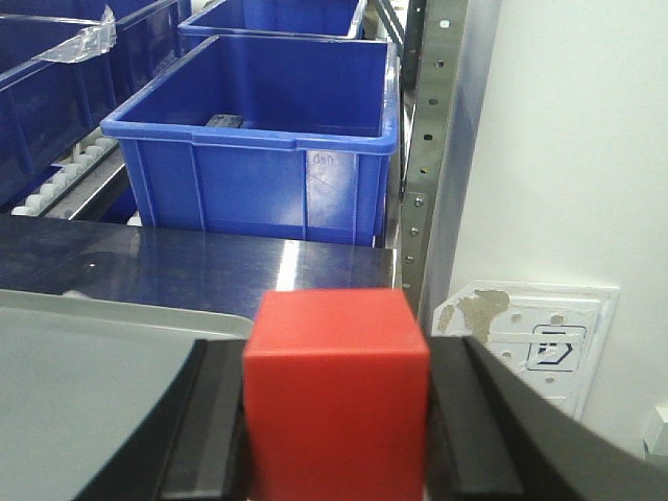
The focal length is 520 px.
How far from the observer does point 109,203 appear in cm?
77.2

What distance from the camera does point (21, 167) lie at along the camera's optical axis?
2.551ft

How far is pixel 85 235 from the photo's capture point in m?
0.633

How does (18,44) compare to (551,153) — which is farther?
(18,44)

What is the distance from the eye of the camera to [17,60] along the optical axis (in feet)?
3.385

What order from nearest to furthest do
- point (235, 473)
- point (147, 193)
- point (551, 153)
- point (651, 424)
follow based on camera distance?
point (235, 473) < point (147, 193) < point (551, 153) < point (651, 424)

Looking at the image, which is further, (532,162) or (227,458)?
(532,162)

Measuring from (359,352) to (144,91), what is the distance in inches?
27.06

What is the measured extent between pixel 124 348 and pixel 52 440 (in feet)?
0.322

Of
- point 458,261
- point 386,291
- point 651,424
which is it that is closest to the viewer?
point 386,291

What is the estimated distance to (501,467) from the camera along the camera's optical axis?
0.076 m

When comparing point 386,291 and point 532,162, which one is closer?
point 386,291

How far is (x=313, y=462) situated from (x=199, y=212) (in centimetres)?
58.9

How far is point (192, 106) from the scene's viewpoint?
0.839m

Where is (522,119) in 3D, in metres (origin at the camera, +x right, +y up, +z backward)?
(0.282, 0.171, -0.777)

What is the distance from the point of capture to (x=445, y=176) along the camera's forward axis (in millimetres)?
929

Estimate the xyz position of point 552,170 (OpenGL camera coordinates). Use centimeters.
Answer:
(33.7, 9.7, -80.0)

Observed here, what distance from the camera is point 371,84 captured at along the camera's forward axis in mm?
982

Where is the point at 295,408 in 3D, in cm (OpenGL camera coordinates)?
(-0.7, -3.1, -9.2)

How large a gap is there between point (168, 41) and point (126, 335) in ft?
3.204

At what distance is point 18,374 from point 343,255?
0.342 meters

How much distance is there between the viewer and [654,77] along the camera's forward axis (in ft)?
2.370

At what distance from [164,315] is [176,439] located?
412 mm
